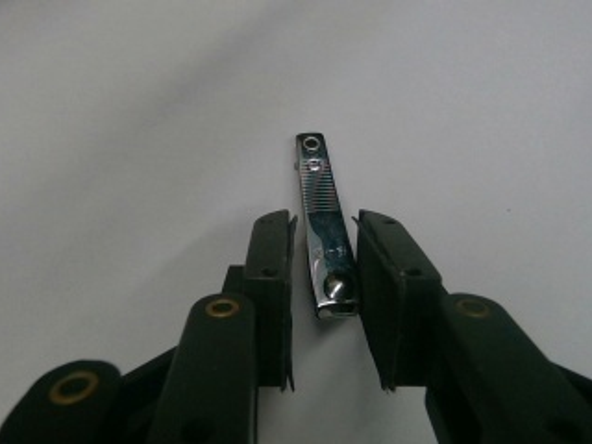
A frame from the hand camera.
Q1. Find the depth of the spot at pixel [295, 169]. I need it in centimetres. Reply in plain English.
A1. The spot at pixel [295, 169] is at a depth of 12.4 cm.

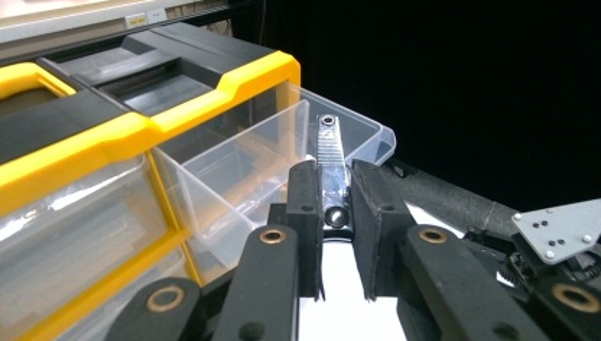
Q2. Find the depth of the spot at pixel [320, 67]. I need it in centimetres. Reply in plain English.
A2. The spot at pixel [320, 67] is at a depth of 96.1 cm.

